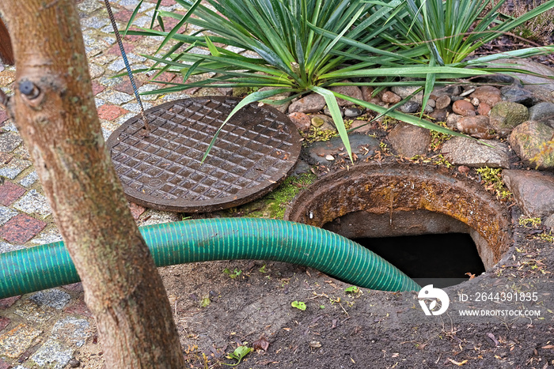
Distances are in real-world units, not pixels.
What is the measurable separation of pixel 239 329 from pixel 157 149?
1.36 meters

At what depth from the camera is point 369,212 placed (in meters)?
3.52

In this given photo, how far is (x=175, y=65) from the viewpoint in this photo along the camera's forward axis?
3.31m

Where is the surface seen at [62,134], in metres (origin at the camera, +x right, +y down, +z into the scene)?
(-0.52, -0.12, 1.33)

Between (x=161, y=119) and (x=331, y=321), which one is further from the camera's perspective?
(x=161, y=119)

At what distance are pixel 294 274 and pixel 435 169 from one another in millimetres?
1154

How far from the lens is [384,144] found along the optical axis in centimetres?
340

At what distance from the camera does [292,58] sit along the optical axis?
135 inches

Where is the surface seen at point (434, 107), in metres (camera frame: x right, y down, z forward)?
(1.01, -0.49, 3.49)

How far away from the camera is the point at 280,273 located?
2.75m

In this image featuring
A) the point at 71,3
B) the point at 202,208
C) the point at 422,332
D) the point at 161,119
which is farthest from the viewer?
the point at 161,119

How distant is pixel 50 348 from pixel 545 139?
2768mm

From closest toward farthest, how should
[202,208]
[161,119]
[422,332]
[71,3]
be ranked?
[71,3], [422,332], [202,208], [161,119]

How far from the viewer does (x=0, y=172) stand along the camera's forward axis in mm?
3439

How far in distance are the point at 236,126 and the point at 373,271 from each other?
1335 millimetres

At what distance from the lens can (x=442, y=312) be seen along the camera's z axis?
246 cm

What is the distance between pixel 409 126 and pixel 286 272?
1292 millimetres

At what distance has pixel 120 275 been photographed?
151 cm

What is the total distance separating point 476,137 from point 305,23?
1230mm

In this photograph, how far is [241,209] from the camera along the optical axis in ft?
10.1

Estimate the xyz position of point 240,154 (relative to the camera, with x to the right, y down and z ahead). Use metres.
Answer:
(-0.22, -0.18, 3.28)

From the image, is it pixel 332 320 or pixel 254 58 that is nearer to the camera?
pixel 332 320

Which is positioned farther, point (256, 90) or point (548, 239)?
point (256, 90)
